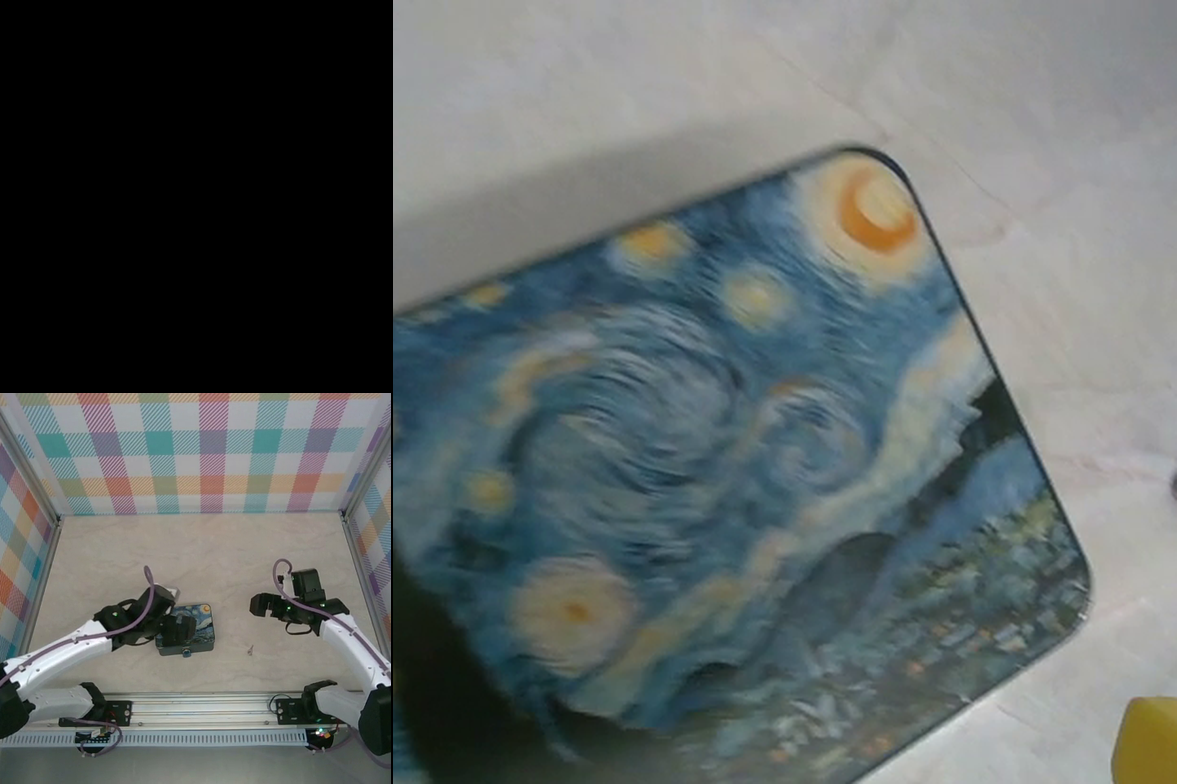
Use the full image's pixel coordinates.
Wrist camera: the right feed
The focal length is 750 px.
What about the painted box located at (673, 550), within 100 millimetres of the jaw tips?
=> yep
